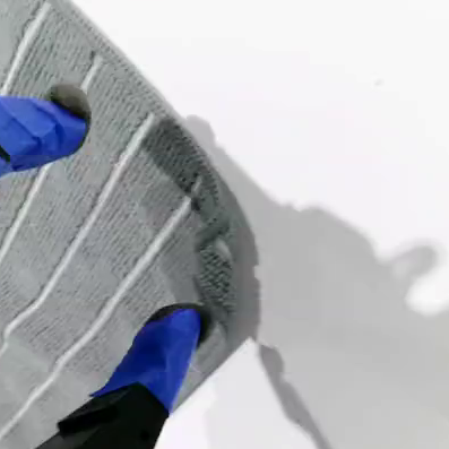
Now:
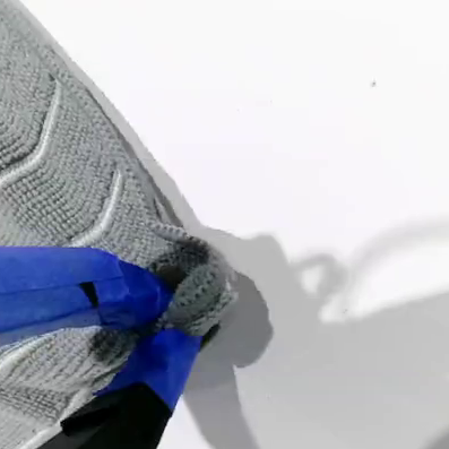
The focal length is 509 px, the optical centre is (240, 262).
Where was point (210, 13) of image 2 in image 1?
[260, 41]
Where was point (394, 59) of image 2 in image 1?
[429, 65]
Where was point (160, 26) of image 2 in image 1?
[217, 58]
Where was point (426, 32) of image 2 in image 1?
out of view
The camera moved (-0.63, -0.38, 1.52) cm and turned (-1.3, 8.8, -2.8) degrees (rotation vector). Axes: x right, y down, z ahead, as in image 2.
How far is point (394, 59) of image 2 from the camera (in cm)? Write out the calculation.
Match in image 1: (429, 65)
Lens distortion: small
Corrected for the turn = (429, 65) rotated by (1.3, -8.8, 2.8) degrees = (355, 68)
Disparity in x = 355 − 394 = -39 px
Pixels from centre = 355 − 240 = 115 px
Depth = (focal length × move right − pixels from centre × move ahead) ÷ disparity = (509 × (-0.63) − 115 × 1.52) ÷ (-39) = (-320.67 − 174.8) ÷ (-39) = -495.47 ÷ (-39) = 12.7 cm
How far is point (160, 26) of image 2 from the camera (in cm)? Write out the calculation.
Match in image 1: (217, 58)
Lens distortion: small
Corrected for the turn = (217, 58) rotated by (1.3, -8.8, 2.8) degrees = (148, 38)
Disparity in x = 148 − 160 = -12 px
Pixels from centre = 148 − 240 = -92 px
Depth = (focal length × move right − pixels from centre × move ahead) ÷ disparity = (509 × (-0.63) − (-92) × 1.52) ÷ (-12) = (-320.67 − (-139.84)) ÷ (-12) = -180.83 ÷ (-12) = 15.1 cm
